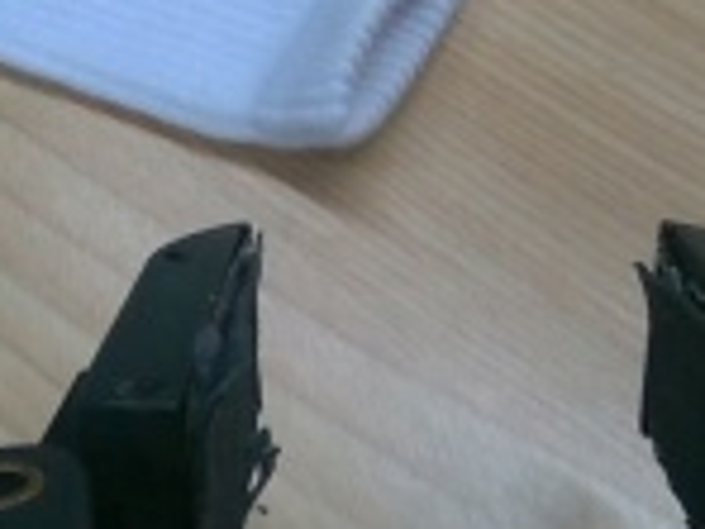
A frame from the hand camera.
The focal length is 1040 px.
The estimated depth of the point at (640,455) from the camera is 14.5 cm.
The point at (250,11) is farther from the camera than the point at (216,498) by 10.8 cm.
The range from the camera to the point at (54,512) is 6.6 cm.
